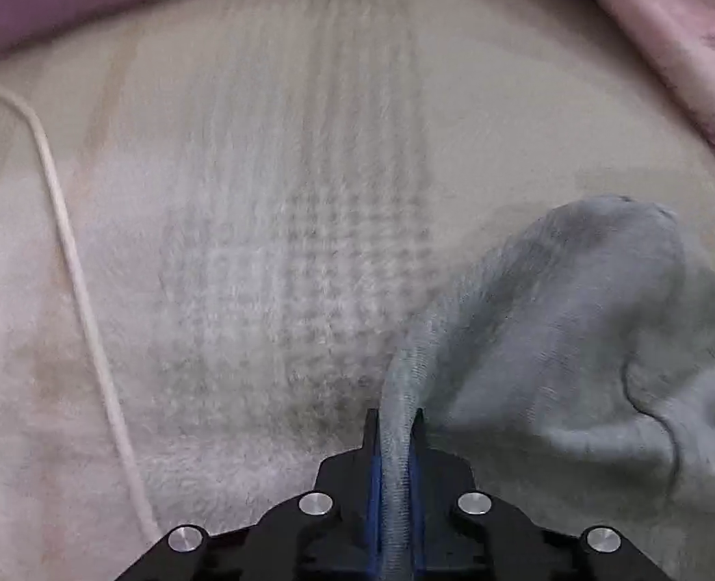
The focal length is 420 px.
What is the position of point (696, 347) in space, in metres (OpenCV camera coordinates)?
(0.130, 0.020, 0.121)

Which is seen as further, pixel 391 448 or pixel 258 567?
pixel 391 448

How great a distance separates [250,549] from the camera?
0.207 ft

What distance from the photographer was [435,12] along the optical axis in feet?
0.58

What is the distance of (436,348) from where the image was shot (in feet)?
0.38

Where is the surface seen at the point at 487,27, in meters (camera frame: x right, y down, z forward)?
(0.063, -0.137, 0.177)

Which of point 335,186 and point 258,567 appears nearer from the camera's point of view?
point 258,567

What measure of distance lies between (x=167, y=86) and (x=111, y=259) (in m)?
0.08

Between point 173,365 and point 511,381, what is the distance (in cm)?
10.3

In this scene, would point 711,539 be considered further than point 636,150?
No

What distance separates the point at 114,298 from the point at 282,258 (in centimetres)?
6.2

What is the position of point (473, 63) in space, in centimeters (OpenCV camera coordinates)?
(5.1, -10.6, 16.8)

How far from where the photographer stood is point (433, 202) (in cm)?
14.5

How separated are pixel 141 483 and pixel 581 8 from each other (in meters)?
0.33

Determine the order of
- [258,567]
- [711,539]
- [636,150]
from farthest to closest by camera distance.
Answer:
[636,150], [711,539], [258,567]

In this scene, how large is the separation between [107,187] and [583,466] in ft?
0.64

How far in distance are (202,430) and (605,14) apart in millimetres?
316

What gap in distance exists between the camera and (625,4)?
16.0cm

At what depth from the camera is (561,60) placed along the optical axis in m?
0.17

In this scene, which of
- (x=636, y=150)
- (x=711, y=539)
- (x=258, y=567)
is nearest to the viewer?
(x=258, y=567)

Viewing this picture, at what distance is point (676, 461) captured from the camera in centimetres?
10.2

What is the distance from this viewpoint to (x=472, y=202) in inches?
5.75

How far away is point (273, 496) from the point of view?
0.371 ft
